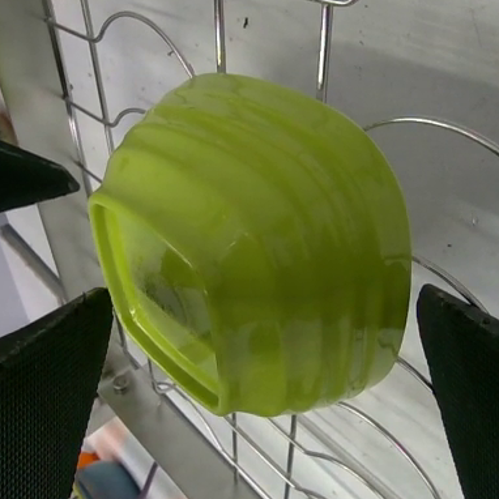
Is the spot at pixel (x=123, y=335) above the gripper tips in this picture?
No

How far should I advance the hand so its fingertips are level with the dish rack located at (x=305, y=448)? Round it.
2 centimetres

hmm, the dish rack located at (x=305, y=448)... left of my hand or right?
Right

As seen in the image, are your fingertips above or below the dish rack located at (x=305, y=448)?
Above

